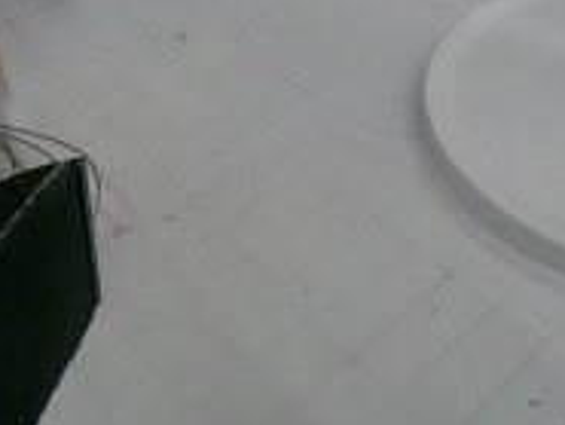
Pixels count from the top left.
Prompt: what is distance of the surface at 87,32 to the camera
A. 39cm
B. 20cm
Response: A

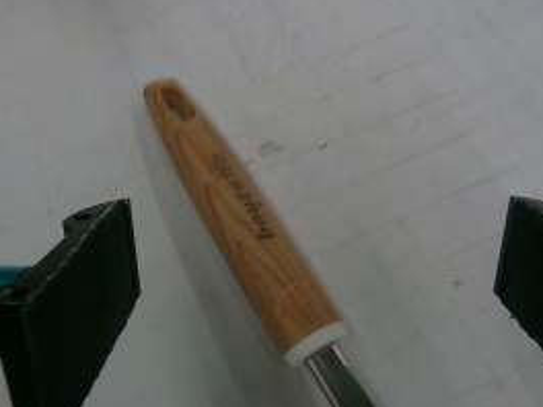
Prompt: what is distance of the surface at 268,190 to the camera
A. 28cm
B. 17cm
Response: B

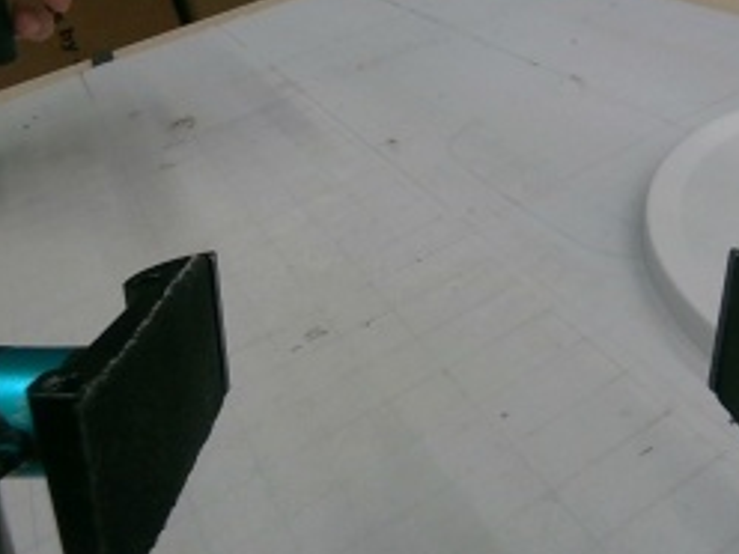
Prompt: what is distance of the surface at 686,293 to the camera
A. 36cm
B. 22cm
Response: B

